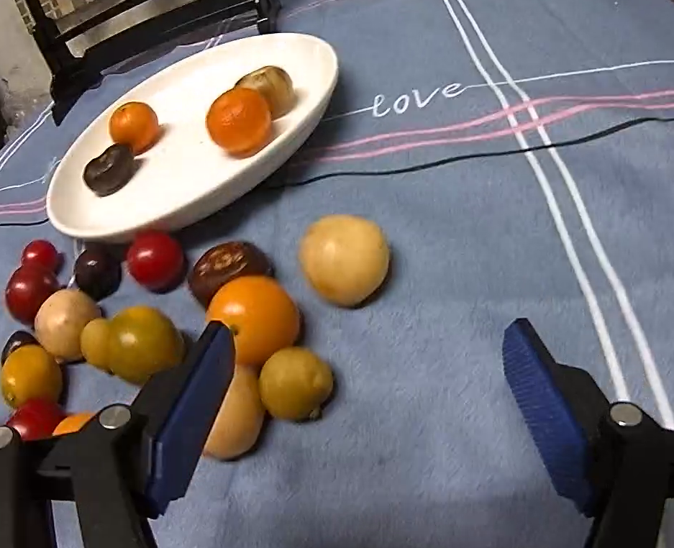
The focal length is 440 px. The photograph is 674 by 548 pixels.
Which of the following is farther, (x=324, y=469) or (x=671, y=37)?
(x=671, y=37)

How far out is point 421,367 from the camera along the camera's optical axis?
0.546 feet

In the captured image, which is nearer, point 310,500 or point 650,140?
point 310,500

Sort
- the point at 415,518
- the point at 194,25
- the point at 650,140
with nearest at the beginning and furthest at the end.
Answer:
1. the point at 415,518
2. the point at 650,140
3. the point at 194,25

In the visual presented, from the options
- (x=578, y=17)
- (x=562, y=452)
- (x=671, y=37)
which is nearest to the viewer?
(x=562, y=452)

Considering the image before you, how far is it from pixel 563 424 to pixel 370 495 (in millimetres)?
87

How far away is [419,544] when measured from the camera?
125 mm

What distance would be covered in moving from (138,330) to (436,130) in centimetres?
19.7

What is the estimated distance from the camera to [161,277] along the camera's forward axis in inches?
9.02

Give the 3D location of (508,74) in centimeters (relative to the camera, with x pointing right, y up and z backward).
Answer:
(11.6, 13.4, -26.2)

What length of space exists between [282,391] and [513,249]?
0.116 meters

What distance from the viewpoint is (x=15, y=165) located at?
0.460 meters

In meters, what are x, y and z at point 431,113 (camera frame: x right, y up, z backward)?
(0.059, 0.101, -0.261)

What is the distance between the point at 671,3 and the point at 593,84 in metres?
0.234

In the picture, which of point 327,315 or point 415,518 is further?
point 327,315

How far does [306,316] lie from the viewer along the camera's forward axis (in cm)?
19.9

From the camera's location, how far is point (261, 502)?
14.9cm

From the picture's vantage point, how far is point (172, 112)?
1.232 ft

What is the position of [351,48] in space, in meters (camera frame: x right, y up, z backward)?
(0.011, 0.202, -0.362)

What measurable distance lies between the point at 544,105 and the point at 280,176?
169 mm

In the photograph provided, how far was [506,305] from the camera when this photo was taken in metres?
0.171

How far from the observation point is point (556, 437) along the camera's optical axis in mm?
79

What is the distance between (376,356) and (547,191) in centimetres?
11.5
